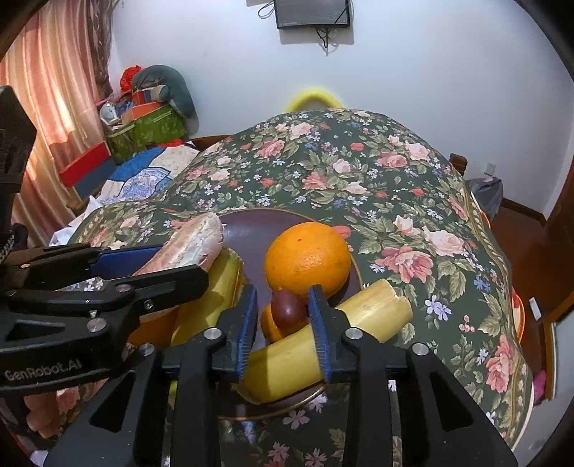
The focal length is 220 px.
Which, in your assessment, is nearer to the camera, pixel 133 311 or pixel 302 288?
pixel 133 311

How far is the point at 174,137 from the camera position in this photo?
1372 millimetres

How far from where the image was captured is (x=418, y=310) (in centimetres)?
15.0

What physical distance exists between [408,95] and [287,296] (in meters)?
1.338

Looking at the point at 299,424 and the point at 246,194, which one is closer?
the point at 299,424

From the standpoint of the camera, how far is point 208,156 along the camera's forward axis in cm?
52.7

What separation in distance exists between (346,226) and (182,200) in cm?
29.4

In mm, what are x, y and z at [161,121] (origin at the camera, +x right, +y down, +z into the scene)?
(-816, -799, 1219)

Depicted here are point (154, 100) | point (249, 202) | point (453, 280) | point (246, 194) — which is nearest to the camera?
point (453, 280)

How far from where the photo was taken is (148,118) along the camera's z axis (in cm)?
111.0

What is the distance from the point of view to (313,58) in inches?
36.50

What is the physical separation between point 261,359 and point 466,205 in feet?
1.348

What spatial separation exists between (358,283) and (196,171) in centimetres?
42.3

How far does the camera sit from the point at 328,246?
0.142 meters

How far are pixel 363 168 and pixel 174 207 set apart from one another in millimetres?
339

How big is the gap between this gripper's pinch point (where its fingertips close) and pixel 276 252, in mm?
37

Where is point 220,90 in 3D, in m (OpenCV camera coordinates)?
(-0.404, -0.983, 1.208)

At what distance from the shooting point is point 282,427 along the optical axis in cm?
10.2

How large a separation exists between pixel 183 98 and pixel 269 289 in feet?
5.209

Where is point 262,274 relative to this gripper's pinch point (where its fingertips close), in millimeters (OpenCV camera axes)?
(-17, -5, 59)

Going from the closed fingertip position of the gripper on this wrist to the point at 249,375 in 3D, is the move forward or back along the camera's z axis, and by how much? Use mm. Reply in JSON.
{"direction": "back", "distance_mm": 27}

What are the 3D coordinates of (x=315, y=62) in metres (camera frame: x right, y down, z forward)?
(0.197, -0.978, 0.944)

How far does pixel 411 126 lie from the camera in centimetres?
102.4

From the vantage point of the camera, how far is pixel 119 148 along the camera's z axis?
3.964ft

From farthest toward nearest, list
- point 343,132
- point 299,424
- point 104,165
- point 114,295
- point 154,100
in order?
point 154,100, point 104,165, point 343,132, point 299,424, point 114,295

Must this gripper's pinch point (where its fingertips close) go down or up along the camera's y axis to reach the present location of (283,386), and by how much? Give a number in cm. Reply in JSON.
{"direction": "down", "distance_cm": 4.4}

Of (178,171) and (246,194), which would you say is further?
(178,171)
